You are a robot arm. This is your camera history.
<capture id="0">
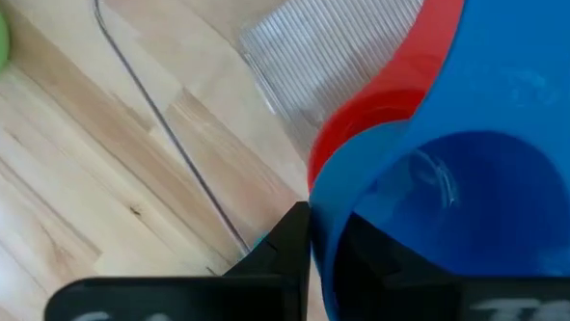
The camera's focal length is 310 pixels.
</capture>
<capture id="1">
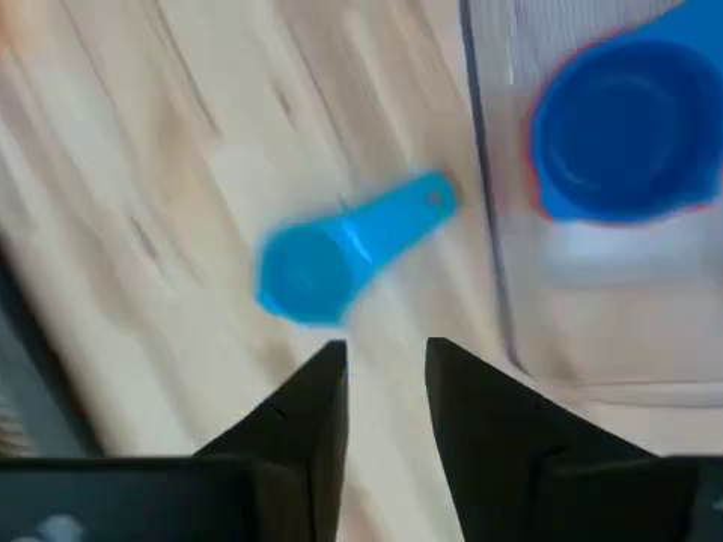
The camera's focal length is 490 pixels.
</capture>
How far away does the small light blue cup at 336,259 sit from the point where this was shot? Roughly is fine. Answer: about 0.31 metres
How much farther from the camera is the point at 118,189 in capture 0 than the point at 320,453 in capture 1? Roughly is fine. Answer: 0.18 metres
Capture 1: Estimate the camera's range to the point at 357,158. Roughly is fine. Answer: about 0.32 metres
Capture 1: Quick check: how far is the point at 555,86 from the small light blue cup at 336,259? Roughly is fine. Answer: about 0.15 metres
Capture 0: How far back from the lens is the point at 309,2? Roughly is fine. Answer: about 0.19 metres
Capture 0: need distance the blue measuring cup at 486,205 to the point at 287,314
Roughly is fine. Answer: about 0.11 metres
